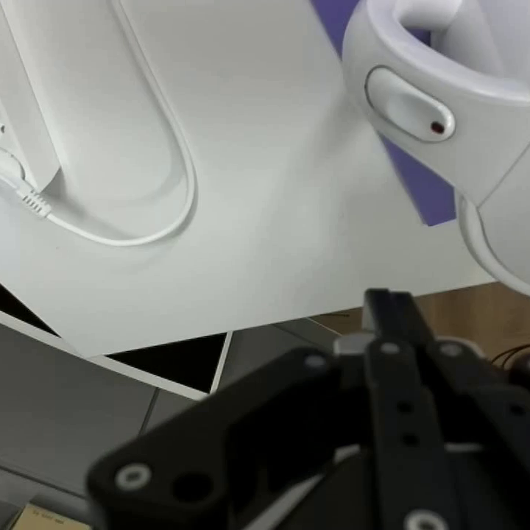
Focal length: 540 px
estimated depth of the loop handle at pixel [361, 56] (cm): 21
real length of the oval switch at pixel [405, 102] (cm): 4
